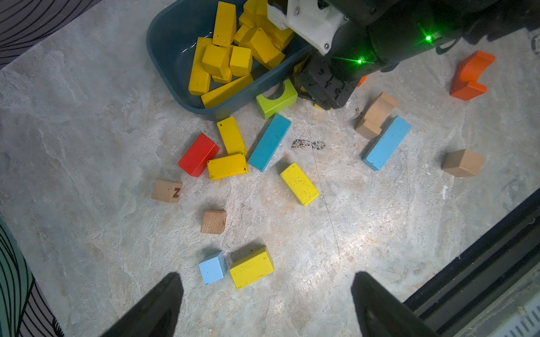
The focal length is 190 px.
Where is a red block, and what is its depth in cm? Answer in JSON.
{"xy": [203, 150], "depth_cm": 28.7}
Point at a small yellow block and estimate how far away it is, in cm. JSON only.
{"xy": [227, 166], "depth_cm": 28.4}
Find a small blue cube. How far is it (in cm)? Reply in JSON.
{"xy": [212, 267], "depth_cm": 26.9}
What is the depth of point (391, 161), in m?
0.310
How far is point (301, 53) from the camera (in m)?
0.260
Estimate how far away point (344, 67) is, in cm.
21.6
